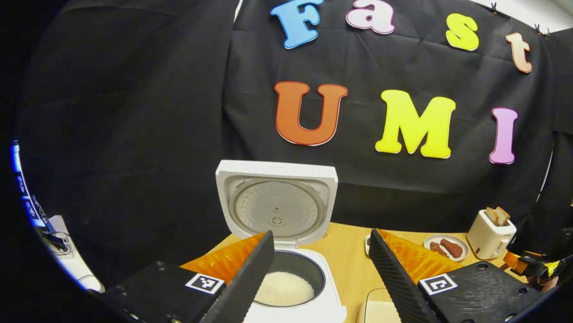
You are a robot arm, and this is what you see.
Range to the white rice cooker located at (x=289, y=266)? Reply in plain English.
The camera is 444 mm from the white rice cooker located at (x=289, y=266).
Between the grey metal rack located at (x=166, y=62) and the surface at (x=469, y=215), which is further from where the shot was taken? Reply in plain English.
I can't spot any grey metal rack.
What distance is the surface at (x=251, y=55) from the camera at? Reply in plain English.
Looks like 851 mm.
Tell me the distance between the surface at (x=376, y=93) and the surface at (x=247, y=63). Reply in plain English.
Close to 608 mm.
